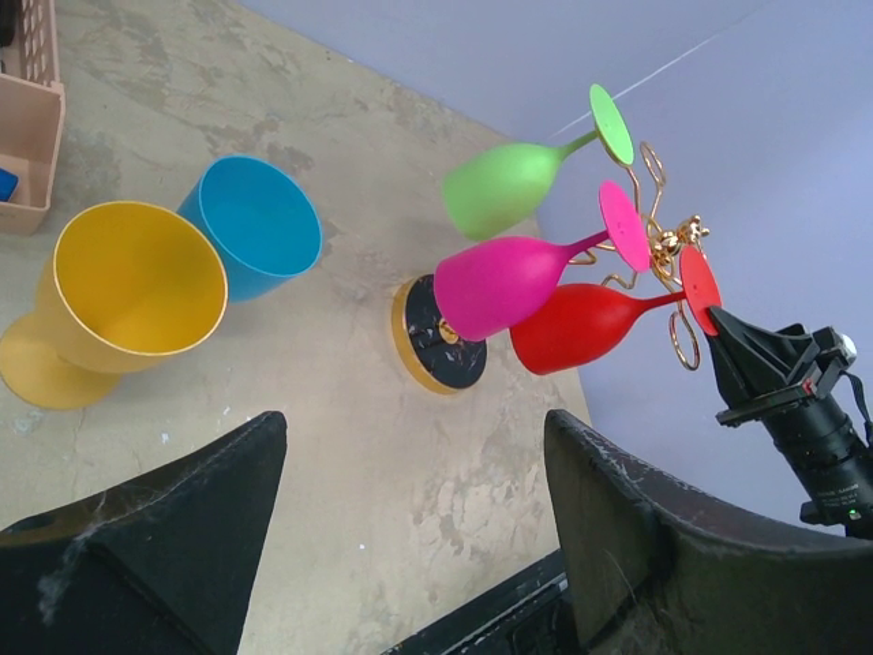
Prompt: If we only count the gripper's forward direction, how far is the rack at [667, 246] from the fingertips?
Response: 299 mm.

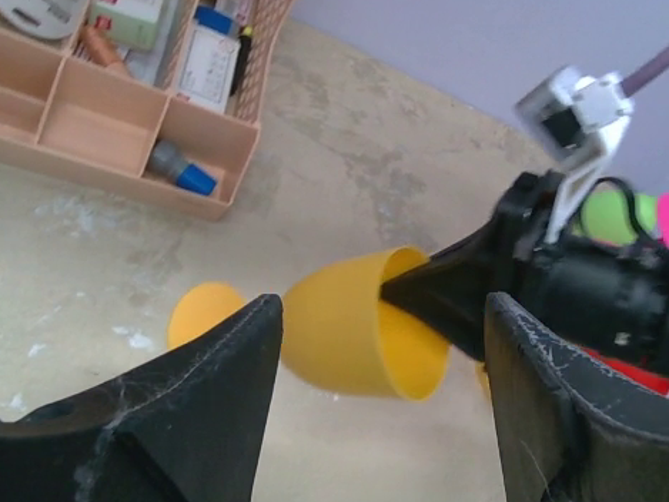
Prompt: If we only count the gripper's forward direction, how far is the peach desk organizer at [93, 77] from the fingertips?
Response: 306 mm.

